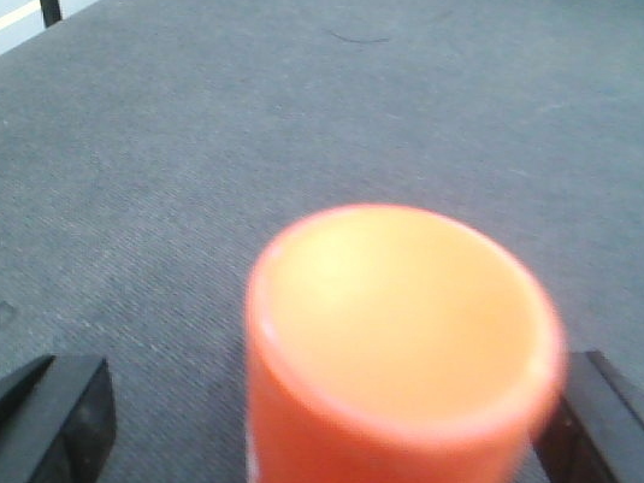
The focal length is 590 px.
How far off is pixel column 640, row 95 from whoever took this picture? Give it in m. Tell me briefly. Looks like 0.299 metres.
Pixel column 42, row 90 or pixel column 334, row 242: which one is farther away from the camera? Answer in a sentence. I'd go with pixel column 42, row 90.
Can you tell if pixel column 350, row 122 is closer to the camera than pixel column 246, row 406? No.
How far does the camera sit from pixel column 3, row 80? Give it in m. Tell me briefly. 0.251 metres or so.
Judging from the image, how far is pixel column 214, row 49 from pixel column 246, row 406? Give it in m. Tell me briefly. Straight line: 0.197 metres.
What's the range from the camera to pixel column 214, row 49? Give it in m. Tell me briefly. Maybe 0.288 metres.
